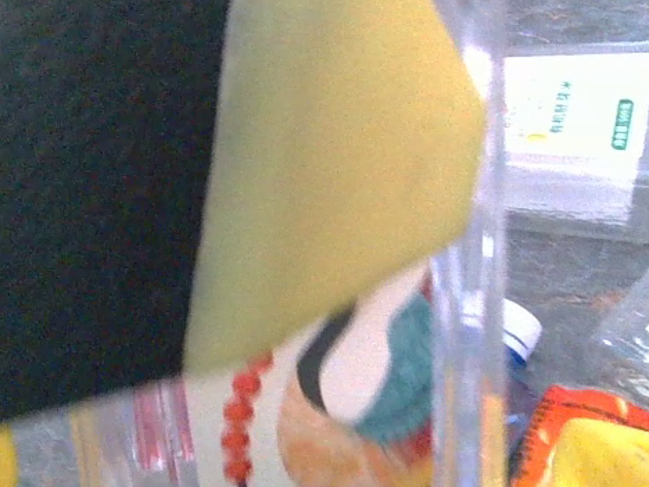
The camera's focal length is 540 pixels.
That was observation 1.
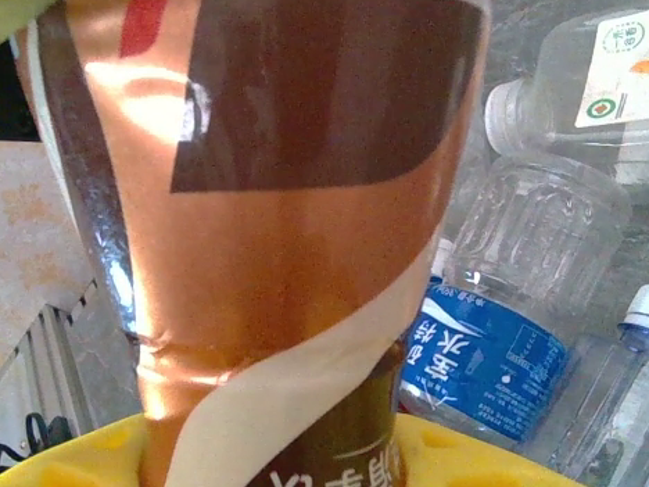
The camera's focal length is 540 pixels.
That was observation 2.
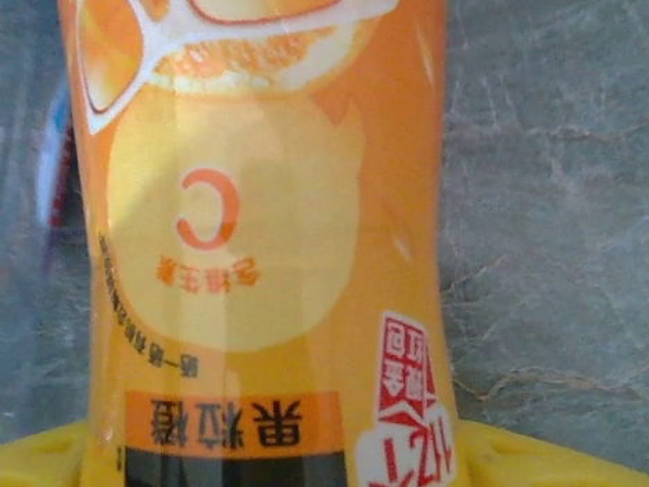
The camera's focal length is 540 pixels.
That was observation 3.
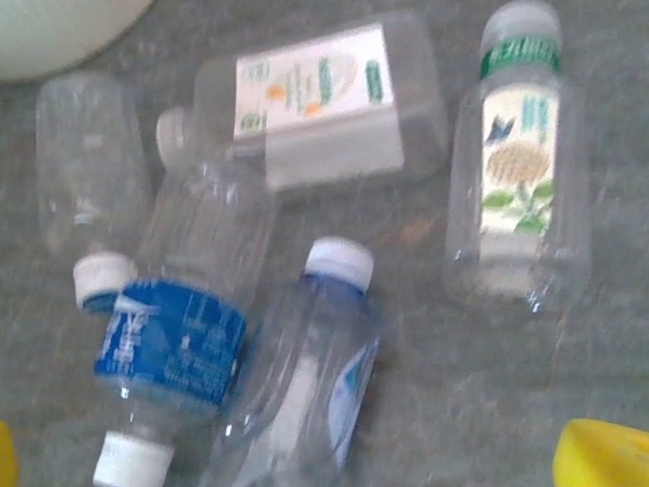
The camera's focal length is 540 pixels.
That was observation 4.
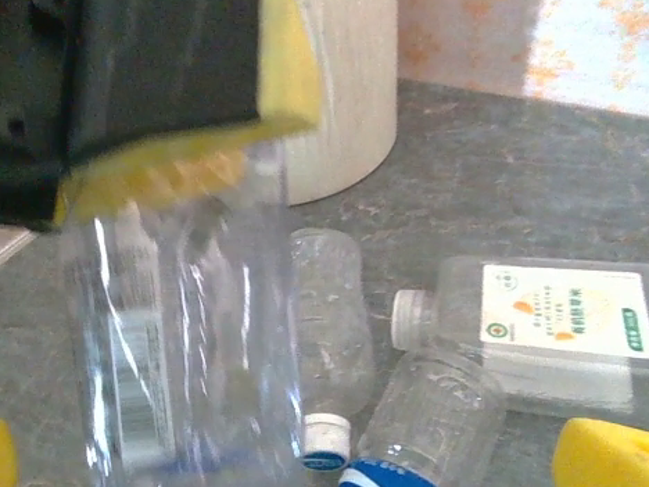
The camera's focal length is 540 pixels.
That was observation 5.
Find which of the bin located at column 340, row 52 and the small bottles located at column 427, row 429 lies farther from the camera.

The bin is more distant.

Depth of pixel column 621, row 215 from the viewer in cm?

Maybe 43.7 centimetres.

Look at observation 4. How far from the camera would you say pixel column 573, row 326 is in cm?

25.7 centimetres, roughly.

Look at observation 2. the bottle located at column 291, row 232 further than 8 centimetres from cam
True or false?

false

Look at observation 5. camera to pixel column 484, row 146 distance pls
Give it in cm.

It's about 52.7 centimetres away.

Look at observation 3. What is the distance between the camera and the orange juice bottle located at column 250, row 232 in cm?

It's about 5.9 centimetres away.

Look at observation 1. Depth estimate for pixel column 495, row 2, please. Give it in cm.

That's 38.4 centimetres.

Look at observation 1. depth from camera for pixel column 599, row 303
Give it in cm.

Estimated at 26.4 centimetres.

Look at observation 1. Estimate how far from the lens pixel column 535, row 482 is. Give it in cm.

About 19.0 centimetres from the camera.

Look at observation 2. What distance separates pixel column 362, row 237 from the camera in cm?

Looks like 5.6 centimetres.

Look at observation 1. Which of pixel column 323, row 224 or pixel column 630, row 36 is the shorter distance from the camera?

Should be pixel column 323, row 224.

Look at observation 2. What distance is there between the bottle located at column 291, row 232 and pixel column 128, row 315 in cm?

I'd say 2.3 centimetres.

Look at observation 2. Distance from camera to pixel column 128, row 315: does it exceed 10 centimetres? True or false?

false

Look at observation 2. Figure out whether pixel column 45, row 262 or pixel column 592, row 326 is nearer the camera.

That would be pixel column 592, row 326.

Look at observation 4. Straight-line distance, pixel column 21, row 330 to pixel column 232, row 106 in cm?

About 19.0 centimetres.

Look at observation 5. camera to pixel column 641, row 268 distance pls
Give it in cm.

33.4 centimetres from the camera.

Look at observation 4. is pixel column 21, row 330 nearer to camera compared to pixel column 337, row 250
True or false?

false

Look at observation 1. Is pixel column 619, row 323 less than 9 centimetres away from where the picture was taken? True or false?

false

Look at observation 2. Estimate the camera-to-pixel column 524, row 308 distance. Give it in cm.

Around 23.1 centimetres.

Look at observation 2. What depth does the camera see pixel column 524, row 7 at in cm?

Roughly 37.8 centimetres.

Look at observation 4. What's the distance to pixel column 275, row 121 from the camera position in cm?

28.9 centimetres, roughly.

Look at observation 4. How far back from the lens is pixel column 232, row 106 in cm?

The camera is 30.2 centimetres from pixel column 232, row 106.

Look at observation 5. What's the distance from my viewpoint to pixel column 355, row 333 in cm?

I'd estimate 33.3 centimetres.

